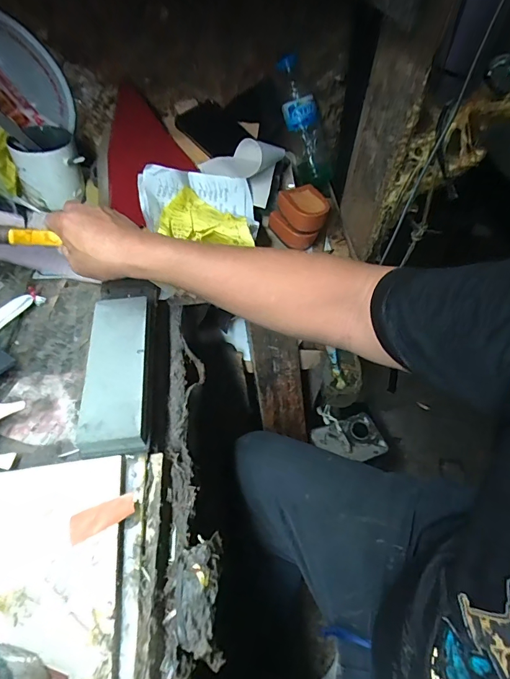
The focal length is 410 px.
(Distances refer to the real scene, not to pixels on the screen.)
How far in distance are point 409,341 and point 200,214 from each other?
0.344m

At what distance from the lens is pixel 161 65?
1.940 ft

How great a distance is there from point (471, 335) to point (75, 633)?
35.2 centimetres

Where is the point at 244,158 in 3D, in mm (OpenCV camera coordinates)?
(-16, -259, 583)

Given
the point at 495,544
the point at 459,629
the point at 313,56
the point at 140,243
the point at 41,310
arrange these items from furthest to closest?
the point at 313,56, the point at 41,310, the point at 140,243, the point at 459,629, the point at 495,544

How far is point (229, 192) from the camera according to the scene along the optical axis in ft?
1.820

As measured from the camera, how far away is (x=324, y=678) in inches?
31.65

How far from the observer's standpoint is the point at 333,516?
0.518 m

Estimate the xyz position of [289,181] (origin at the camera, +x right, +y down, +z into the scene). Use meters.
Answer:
(0.053, -0.242, 0.624)

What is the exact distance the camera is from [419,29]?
39.1 cm

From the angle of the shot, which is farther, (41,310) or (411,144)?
(41,310)

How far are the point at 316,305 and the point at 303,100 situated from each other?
38.0cm

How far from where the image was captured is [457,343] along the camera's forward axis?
27.9 cm

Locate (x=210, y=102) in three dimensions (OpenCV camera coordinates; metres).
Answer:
(-0.068, -0.361, 0.621)

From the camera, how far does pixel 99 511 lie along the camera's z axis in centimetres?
34.7

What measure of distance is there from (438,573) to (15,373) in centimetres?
45.6

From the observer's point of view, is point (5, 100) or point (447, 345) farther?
point (5, 100)

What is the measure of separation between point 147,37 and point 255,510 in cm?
67.5

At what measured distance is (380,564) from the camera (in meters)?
0.471

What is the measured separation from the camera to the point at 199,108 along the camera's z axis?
2.028 feet

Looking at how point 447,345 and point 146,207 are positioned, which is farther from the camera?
point 146,207

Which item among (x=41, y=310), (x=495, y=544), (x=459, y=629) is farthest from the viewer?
(x=41, y=310)

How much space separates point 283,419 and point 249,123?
533 millimetres
